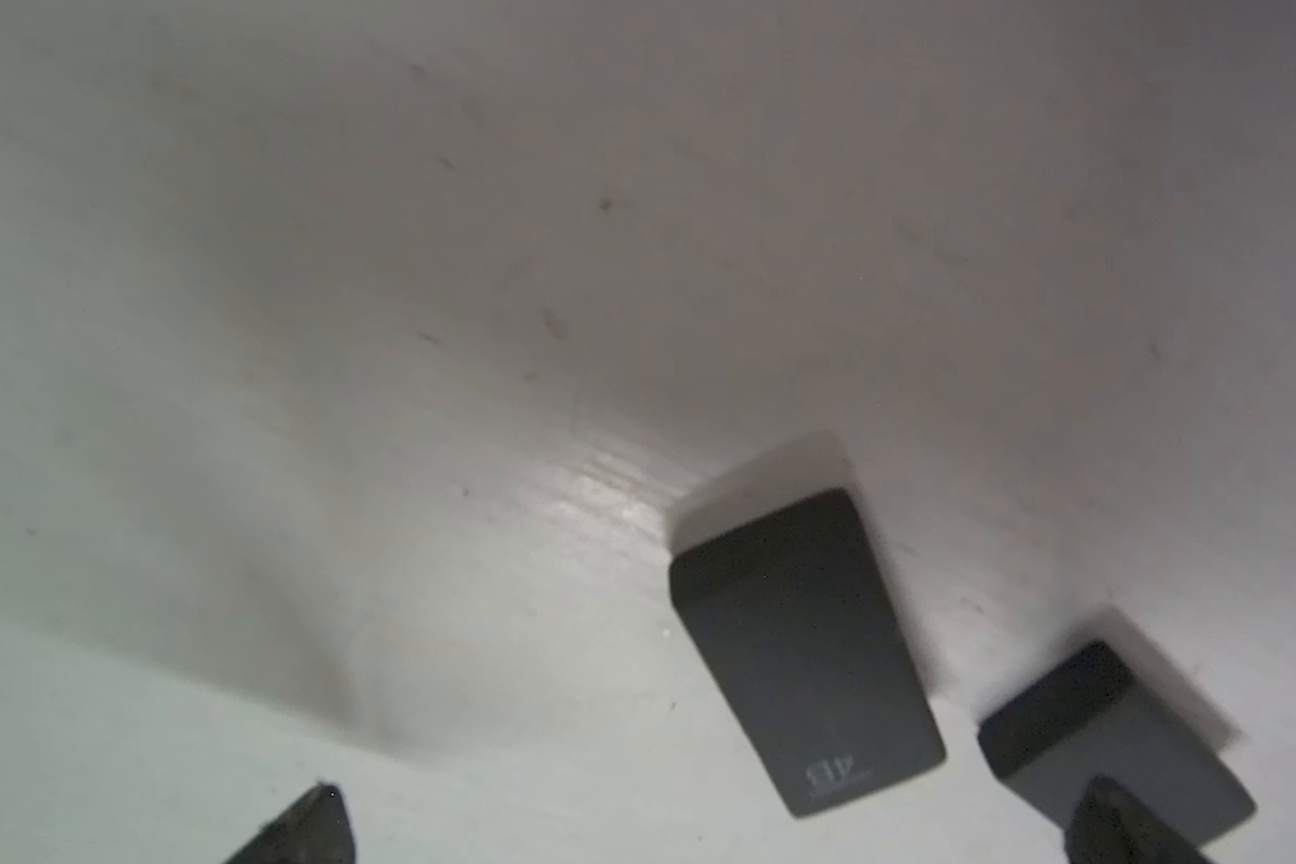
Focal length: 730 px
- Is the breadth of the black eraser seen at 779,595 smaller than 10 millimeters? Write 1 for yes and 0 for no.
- 0
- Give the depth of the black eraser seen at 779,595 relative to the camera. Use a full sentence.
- Measured from the camera, the black eraser seen at 779,595 is 9 centimeters away.
